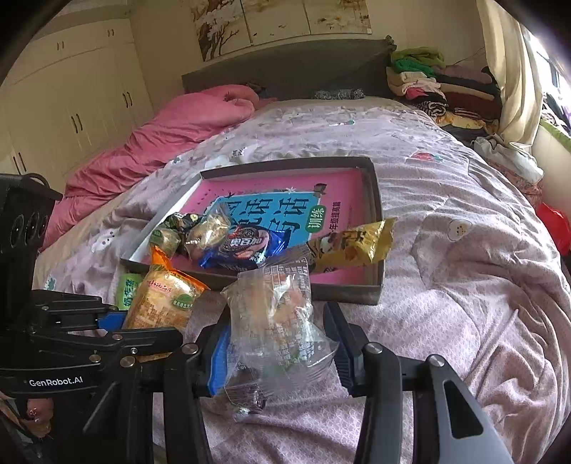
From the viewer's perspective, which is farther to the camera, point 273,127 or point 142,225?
point 273,127

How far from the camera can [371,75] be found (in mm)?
1317

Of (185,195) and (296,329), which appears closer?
(296,329)

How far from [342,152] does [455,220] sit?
296 mm

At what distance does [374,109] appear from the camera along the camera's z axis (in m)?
0.732

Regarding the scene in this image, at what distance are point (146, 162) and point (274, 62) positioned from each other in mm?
1717

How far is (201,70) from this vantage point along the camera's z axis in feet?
5.421

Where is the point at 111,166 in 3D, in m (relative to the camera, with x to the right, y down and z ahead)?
(-0.607, -0.293, 0.557)

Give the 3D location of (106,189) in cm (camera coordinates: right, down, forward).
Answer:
(-63.0, -21.5, 57.5)

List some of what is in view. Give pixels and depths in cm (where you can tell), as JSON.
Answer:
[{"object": "yellow packet", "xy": [352, 243], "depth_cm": 13.3}, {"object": "clear-wrapped pastry", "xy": [278, 321]}, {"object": "pink duvet", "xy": [168, 132], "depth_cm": 65.1}]

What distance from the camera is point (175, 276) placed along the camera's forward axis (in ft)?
0.470

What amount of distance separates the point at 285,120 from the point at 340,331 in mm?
836

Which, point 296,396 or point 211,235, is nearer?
point 296,396

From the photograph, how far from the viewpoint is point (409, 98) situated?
1086mm

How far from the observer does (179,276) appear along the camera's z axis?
14.6cm

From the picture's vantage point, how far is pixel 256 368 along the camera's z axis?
90 mm

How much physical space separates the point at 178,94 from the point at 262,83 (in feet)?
3.615

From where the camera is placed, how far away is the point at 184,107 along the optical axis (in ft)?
2.147
